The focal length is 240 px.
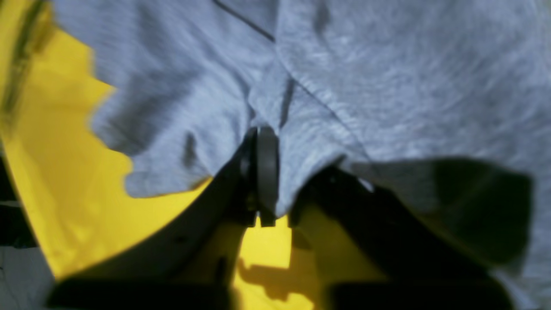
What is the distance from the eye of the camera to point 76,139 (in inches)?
9.62

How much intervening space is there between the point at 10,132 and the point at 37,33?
0.438 ft

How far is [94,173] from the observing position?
0.231 metres

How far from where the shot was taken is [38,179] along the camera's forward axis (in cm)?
27.4

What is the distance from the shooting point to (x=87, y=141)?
0.237 meters

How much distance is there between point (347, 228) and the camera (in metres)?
0.061

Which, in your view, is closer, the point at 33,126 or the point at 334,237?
the point at 334,237

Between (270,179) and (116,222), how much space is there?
7.74 inches

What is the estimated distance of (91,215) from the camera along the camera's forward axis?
232mm

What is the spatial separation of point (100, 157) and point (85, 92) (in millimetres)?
74

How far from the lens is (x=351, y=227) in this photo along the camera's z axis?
2.43 inches

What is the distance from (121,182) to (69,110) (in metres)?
0.116

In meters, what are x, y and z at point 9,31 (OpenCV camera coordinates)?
(-0.356, -0.166, 0.305)

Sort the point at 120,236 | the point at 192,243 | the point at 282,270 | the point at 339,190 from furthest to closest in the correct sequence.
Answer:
the point at 120,236 → the point at 282,270 → the point at 339,190 → the point at 192,243

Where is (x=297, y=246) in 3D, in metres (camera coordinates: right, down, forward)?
(0.012, 0.053, 0.137)

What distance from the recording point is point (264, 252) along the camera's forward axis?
0.476ft

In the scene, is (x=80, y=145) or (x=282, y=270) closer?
(x=282, y=270)

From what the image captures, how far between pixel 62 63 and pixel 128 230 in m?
0.206

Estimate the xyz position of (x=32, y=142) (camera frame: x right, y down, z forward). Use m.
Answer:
(-0.294, -0.016, 0.280)

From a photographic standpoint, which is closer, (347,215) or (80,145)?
(347,215)

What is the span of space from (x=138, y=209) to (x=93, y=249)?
0.083 meters

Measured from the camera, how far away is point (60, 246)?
9.95 inches

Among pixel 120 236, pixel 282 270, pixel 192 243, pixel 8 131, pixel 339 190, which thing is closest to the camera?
pixel 192 243
